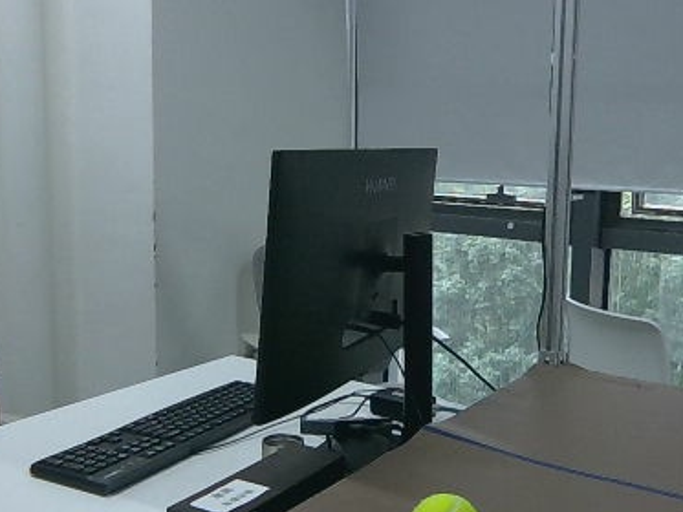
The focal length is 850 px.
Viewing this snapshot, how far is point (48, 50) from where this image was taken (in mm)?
2425

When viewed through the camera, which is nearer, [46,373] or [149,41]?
[149,41]

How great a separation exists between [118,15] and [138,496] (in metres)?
1.54

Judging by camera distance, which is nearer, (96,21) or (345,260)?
(345,260)

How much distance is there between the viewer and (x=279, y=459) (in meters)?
1.06

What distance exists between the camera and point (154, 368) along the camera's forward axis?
2.38m

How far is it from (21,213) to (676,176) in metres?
1.86

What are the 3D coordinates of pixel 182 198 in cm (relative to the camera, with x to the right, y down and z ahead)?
(-43.5, -15.9, 239.5)

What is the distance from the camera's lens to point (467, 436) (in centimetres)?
103.2

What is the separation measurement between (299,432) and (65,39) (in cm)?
155.2

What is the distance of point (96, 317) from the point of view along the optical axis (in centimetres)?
246.8

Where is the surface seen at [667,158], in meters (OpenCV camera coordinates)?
(0.953, -0.288, 2.411)

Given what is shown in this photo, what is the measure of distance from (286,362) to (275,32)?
1.83 m

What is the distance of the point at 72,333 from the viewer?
252.2 centimetres

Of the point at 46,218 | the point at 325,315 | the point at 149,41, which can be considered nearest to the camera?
the point at 325,315

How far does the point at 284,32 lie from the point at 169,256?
81.6 centimetres

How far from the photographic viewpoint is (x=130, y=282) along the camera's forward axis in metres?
2.39

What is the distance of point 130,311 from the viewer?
240.0cm

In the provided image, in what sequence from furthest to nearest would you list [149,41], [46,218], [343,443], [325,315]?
1. [46,218]
2. [149,41]
3. [343,443]
4. [325,315]

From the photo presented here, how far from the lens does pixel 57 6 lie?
2.39 metres

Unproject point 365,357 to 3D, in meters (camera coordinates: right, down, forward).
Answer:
(0.034, 0.143, 1.201)

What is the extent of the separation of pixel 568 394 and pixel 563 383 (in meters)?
0.05
